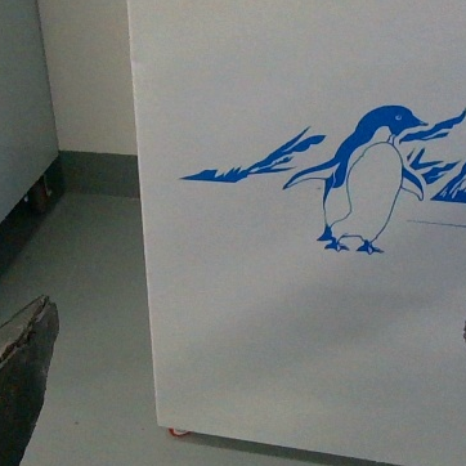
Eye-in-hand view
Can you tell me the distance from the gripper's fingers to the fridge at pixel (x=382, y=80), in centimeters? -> 29.0 centimeters.
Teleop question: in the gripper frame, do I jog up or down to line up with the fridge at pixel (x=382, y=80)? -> Down.
